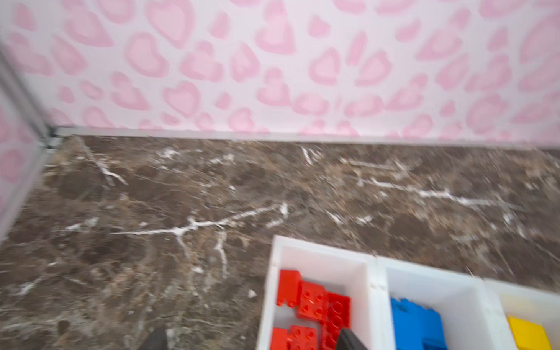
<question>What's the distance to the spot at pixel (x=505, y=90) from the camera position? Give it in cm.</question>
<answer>~55.6 cm.</answer>
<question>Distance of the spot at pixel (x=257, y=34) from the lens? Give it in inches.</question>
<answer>~17.1 in.</answer>
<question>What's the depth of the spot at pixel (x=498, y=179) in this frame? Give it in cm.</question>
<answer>~54.6 cm.</answer>
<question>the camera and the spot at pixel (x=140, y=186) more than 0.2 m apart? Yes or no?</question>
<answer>Yes.</answer>
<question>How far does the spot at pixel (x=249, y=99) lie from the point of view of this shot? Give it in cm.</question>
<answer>~51.2 cm.</answer>
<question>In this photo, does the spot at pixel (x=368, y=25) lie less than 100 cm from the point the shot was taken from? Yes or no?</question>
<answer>Yes.</answer>
